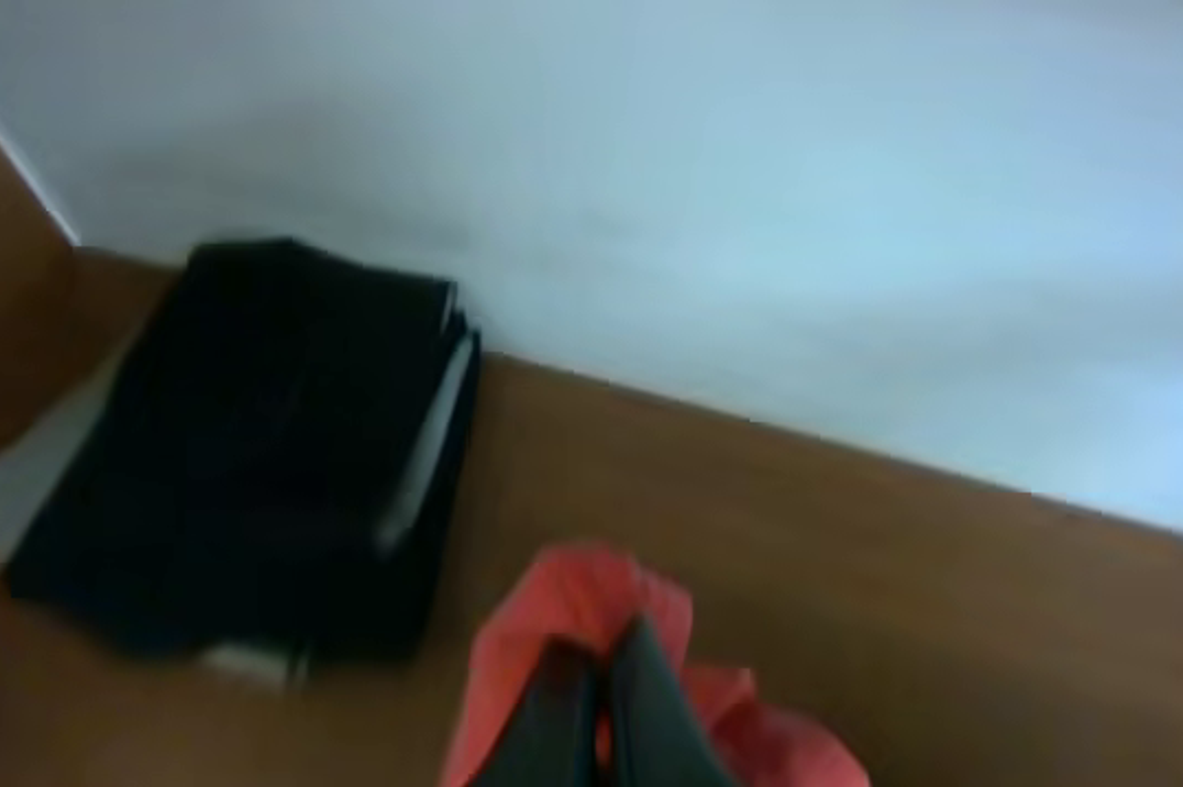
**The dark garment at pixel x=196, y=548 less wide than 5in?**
no

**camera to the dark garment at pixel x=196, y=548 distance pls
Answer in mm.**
approximately 466mm

